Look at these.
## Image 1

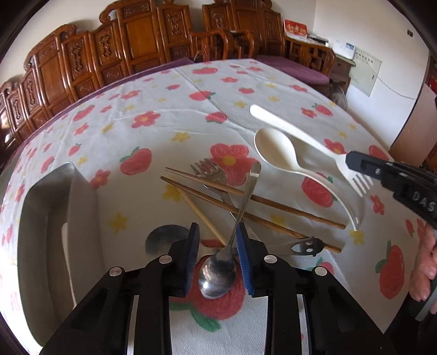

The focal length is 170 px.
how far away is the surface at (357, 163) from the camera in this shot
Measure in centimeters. about 12.0 centimeters
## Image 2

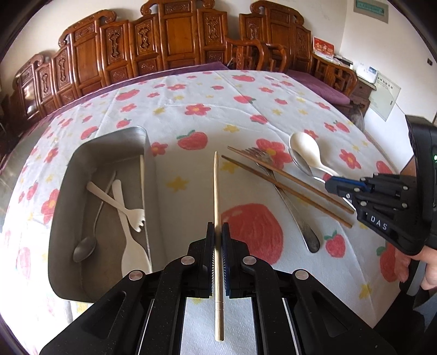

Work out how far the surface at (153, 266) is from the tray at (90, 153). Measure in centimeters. about 20.3 centimeters
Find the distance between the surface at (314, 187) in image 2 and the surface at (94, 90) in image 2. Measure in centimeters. about 141.3 centimeters
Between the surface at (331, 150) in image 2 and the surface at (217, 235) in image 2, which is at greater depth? the surface at (331, 150) in image 2
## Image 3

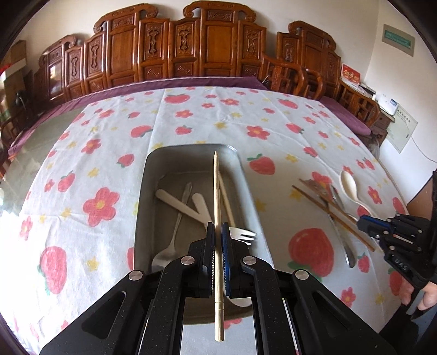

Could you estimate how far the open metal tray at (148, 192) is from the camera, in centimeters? about 20.1 centimeters
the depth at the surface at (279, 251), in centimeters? about 19.3 centimeters
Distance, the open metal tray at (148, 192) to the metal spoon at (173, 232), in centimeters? about 6.0 centimeters
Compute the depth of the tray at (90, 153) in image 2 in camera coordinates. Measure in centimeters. about 19.6 centimeters
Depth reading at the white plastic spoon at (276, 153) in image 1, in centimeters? about 19.7 centimeters
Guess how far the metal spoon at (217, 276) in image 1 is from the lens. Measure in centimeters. about 11.2 centimeters
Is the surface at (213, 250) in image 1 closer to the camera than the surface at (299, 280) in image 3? no
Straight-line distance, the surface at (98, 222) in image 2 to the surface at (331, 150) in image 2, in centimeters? about 40.6 centimeters
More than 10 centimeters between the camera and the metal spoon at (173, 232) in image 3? yes
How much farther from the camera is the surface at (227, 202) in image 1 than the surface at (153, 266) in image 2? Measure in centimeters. 6.7 centimeters
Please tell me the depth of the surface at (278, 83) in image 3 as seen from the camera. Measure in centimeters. about 83.0 centimeters
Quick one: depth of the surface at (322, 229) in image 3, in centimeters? about 21.6 centimeters
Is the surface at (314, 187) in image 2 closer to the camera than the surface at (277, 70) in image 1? yes
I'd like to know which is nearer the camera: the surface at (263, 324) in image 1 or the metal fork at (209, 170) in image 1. the surface at (263, 324) in image 1
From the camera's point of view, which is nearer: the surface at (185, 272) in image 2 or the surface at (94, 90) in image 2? the surface at (185, 272) in image 2
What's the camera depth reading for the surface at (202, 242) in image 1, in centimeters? about 14.9 centimeters
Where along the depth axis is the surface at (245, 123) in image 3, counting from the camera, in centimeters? about 38.3 centimeters
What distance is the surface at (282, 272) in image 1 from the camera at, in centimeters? about 6.5 centimeters
